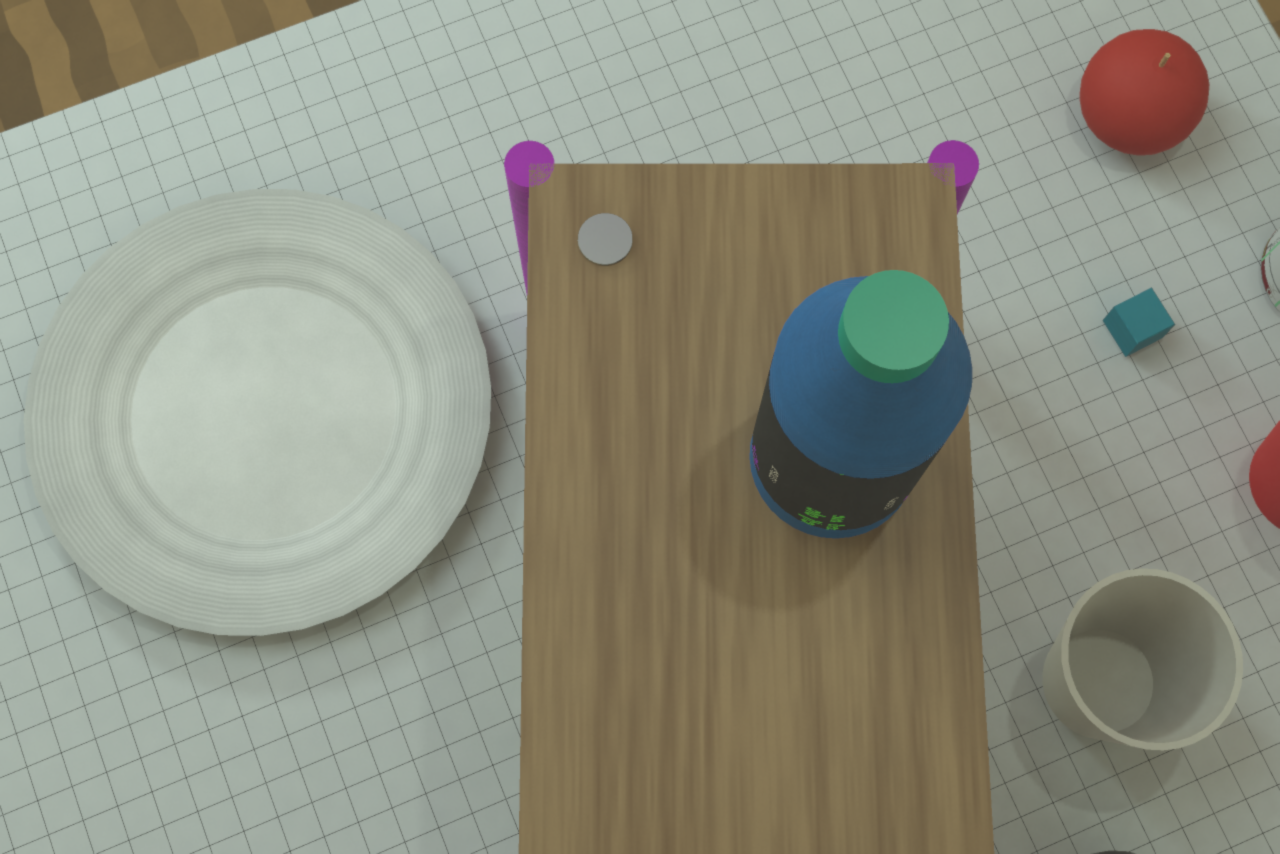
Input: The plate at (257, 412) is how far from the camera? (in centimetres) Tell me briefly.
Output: About 82.7cm from the camera.
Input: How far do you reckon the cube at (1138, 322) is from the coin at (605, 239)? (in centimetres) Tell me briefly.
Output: Around 31.4cm, point to point.
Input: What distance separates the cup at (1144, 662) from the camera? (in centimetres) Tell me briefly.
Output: 79.6cm or so.
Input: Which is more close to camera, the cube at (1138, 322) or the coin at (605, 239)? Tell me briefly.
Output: The closer one is the coin.
